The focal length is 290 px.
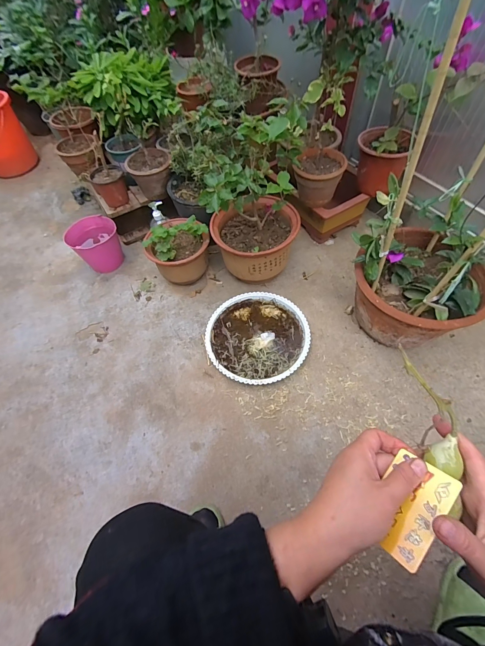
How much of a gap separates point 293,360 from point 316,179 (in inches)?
22.20

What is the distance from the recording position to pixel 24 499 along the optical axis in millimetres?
753

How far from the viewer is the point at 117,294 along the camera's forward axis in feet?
3.609

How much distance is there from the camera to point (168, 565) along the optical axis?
23.7cm

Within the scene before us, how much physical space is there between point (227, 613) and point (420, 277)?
0.838 metres

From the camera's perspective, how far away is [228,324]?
966 millimetres

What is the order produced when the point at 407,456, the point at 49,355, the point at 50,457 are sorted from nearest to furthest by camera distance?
the point at 407,456 < the point at 50,457 < the point at 49,355

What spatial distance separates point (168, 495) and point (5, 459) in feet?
1.579

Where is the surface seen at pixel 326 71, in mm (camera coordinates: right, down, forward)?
(231, -690, 801)

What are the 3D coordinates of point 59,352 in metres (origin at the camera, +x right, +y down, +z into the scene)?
(-0.611, 0.099, 0.977)

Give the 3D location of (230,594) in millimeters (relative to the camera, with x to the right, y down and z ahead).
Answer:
(-9, 199, 214)

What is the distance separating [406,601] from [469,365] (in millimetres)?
638

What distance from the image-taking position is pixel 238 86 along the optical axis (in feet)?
3.505

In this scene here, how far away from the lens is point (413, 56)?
2.593ft

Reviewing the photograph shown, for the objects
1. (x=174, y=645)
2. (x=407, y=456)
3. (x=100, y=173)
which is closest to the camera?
(x=174, y=645)

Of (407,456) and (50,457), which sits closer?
(407,456)

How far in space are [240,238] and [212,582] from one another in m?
0.895

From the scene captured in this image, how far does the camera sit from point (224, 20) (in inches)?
39.55

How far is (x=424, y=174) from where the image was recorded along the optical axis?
0.998m

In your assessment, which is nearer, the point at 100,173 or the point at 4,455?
the point at 4,455

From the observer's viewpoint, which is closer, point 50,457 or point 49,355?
point 50,457

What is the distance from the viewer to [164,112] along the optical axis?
41.91 inches

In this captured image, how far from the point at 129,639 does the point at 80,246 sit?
1129mm
